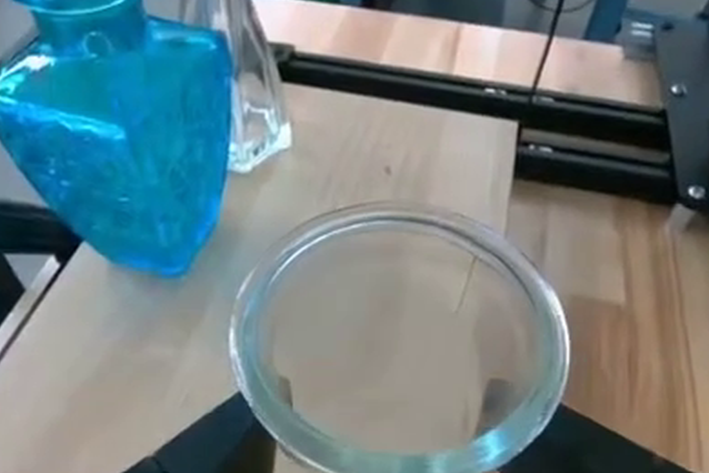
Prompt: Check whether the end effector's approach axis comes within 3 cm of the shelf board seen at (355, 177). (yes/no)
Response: Yes

